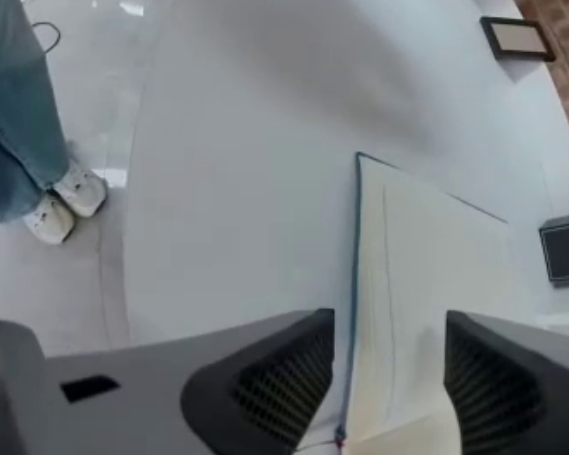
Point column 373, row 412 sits 126 millimeters from the camera.
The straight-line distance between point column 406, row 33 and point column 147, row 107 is 241 millimeters.
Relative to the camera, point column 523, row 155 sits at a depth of 281 millimeters.
